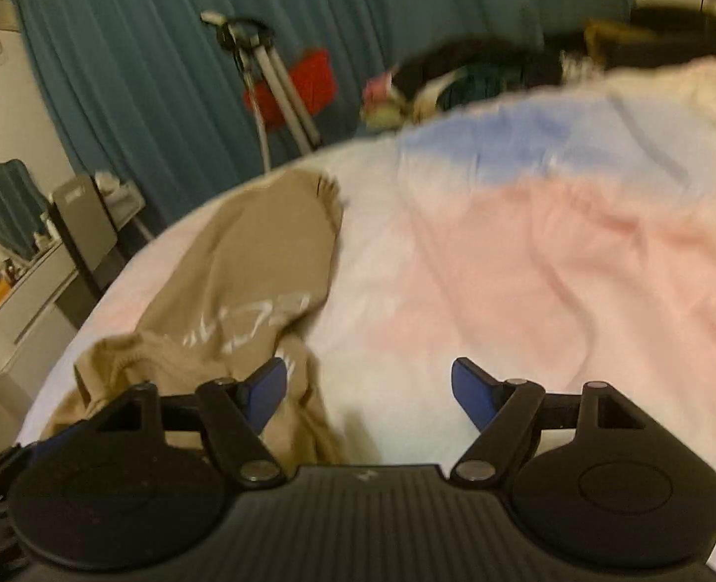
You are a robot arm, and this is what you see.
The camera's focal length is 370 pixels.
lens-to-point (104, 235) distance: 1.24 m
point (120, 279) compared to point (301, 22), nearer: Point (120, 279)
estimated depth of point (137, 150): 1.55 m
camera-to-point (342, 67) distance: 1.33 m
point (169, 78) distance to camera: 1.35 m
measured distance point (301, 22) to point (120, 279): 1.27 m
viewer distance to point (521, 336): 0.20 m
